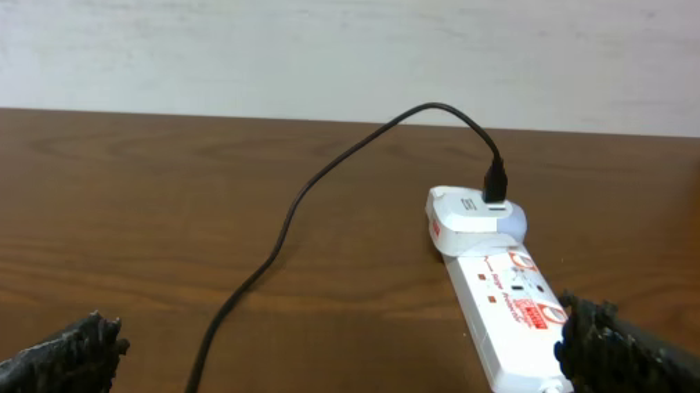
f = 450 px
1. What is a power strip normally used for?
It is used to supply electricity to several devices from one outlet.
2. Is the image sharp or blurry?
The image is fairly clear, with only slight softness.
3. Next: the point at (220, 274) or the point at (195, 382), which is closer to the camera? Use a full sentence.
Of the point at (220, 274) and the point at (195, 382), the shallower in depth is the point at (195, 382).
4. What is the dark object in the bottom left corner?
A gripper finger
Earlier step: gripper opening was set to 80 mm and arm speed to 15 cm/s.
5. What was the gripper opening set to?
The gripper opening was set to 80 mm.
